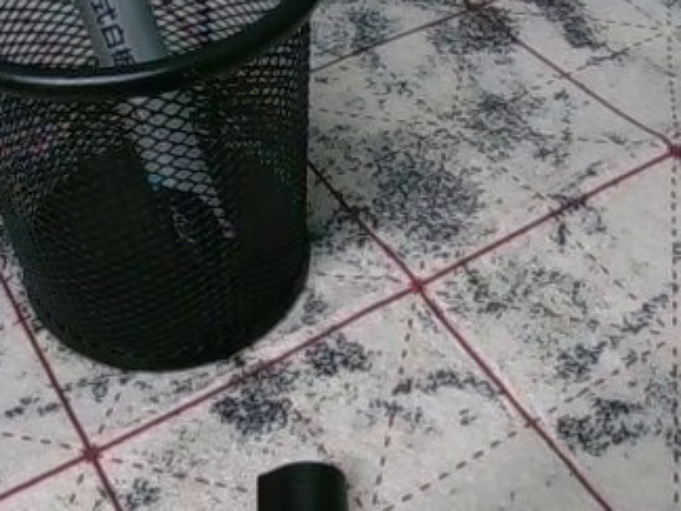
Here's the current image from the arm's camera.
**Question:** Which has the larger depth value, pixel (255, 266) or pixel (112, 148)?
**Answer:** pixel (255, 266)

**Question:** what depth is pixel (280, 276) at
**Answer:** 22 cm

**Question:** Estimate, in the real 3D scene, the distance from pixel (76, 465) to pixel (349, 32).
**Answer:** 19 cm

